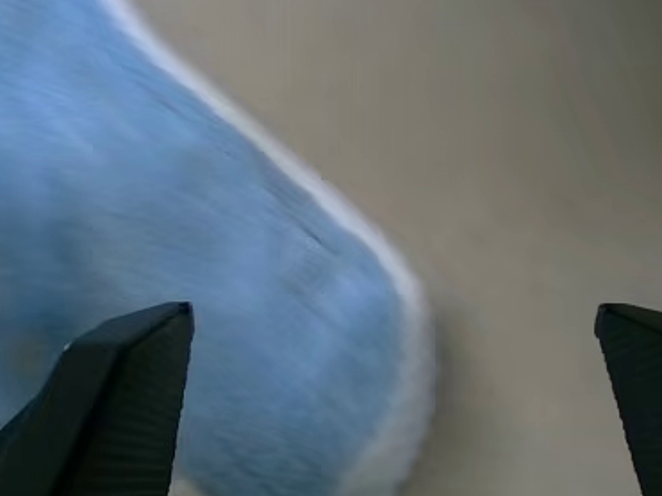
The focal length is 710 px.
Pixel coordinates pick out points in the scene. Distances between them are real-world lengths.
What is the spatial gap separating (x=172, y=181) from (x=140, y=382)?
0.279 ft

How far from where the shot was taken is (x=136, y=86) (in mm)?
165

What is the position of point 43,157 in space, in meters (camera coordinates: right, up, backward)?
(-0.063, 0.020, -0.154)

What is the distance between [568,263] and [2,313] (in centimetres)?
12.1

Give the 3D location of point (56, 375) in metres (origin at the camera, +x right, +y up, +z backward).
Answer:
(-0.028, -0.013, -0.072)

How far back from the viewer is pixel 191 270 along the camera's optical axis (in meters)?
0.150

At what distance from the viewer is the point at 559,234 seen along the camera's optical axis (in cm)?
15.8

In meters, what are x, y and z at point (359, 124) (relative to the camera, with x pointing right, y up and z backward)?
(0.007, 0.030, -0.170)

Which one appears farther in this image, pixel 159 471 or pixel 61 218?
pixel 61 218

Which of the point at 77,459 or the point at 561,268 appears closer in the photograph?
the point at 77,459

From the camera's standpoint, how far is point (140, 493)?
0.253 feet

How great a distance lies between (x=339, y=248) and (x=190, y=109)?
48 millimetres

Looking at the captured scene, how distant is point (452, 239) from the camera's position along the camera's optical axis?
0.521 feet

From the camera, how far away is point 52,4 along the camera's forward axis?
0.171 m

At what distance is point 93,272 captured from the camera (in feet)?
0.487

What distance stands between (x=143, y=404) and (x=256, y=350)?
67mm

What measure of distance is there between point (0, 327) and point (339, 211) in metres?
0.075

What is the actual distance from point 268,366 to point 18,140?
7.5cm

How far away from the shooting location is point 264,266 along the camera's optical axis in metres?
0.151

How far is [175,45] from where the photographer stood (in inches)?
6.76
